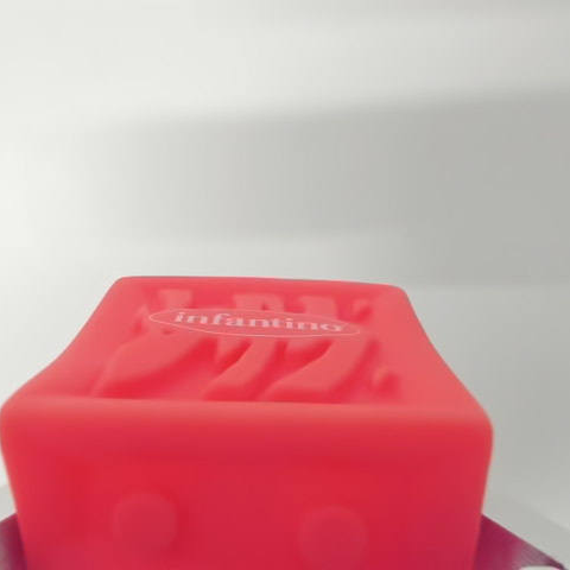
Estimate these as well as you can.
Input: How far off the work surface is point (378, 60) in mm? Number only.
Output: 0
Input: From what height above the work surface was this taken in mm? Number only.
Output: 226
